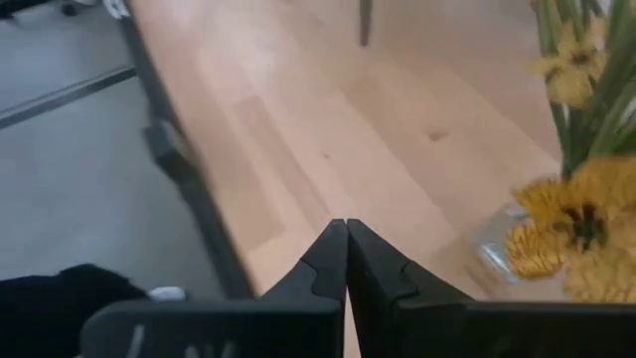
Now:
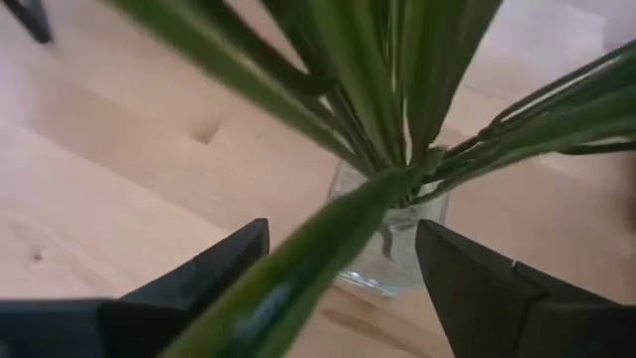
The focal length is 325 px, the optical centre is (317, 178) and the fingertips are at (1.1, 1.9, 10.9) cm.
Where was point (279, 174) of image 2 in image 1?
[472, 178]
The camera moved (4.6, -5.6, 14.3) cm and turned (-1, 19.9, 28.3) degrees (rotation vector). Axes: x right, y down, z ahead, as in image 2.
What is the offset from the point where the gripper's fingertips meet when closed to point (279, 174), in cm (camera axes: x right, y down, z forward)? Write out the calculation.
Same point in image 1: (472, 178)
Lens distortion: small
Corrected for the turn = (472, 178) rotated by (1, -19.9, -28.3) degrees = (335, 132)
Parallax in x = 335 − 279 = 56 px
Pixels from centre = 335 − 317 = 18 px
Depth = (focal length × move right − pixels from centre × move ahead) / parallax = (325 × 4.6 − 18 × 14.3) / 56 = (1495 − 257.4) / 56 = 1237.6 / 56 = 22.1 cm
Right of the camera = (x − centre x) × depth / focal length = (279 − 317) × 22.1 / 325 = -2.6 cm
Down from the camera = (y − centre y) × depth / focal length = (174 − 178) × 22.1 / 325 = -0.3 cm
Offset = (right, down, depth) − fingertips = (-2.6, -0.3, 22.1) − (1.1, 1.9, 10.9) = (-3.7, -2.2, 11.2) cm
Between the fingers? no
